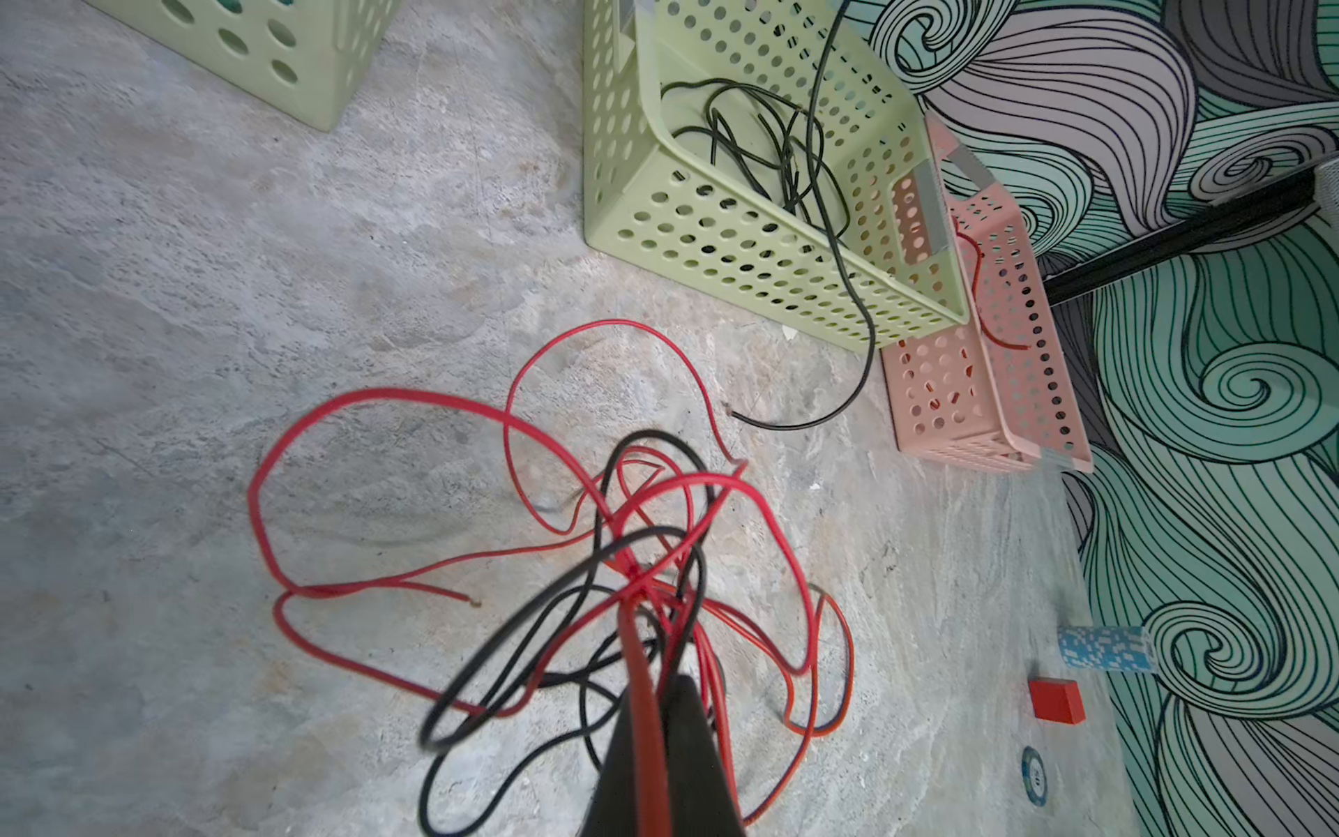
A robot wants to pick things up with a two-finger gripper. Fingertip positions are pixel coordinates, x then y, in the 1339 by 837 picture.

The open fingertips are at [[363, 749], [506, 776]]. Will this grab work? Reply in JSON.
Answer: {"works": false, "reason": "slips"}

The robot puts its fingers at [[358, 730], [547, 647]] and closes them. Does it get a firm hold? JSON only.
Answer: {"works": false, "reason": "slips"}

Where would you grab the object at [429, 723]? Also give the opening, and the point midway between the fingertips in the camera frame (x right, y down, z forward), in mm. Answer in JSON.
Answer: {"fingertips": [[407, 794], [510, 591]], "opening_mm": 67, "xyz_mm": [-73, 89, 174]}

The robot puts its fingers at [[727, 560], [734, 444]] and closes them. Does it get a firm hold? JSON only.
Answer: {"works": true}

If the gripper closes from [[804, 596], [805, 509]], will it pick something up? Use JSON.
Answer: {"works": false, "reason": "slips"}

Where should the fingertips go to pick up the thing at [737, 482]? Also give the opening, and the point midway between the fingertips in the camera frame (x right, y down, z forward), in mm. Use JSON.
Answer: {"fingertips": [[729, 535], [748, 475]], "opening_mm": 32, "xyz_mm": [38, 34, 226]}

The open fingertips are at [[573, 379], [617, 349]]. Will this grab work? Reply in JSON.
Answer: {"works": false, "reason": "misses"}

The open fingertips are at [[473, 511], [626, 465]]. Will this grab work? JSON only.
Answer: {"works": false, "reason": "blocked"}

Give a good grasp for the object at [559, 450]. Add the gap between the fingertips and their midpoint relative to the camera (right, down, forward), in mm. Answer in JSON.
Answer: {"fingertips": [[514, 471], [569, 429]], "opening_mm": 32, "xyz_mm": [-51, 9, 204]}

